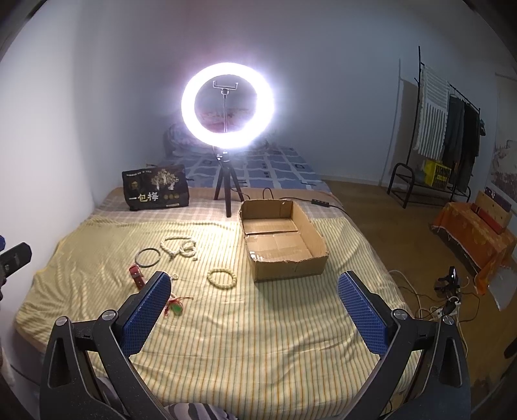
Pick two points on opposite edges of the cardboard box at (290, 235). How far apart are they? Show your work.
Actual size: about 18.6 cm
Endpoints: (245, 242), (318, 232)
Apparent size = sqrt((318 - 245)^2 + (242 - 232)^2) = 74 px
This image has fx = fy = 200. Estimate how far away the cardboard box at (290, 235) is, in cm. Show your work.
Depth = focal length * actual size / apparent size = 200 * 18.6 / 74 = 50.3 cm
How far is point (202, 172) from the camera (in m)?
1.016
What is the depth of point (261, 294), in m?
0.376
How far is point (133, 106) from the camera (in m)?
0.781
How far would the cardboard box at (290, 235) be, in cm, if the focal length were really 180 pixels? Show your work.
Depth = focal length * actual size / apparent size = 180 * 18.6 / 74 = 45.2 cm
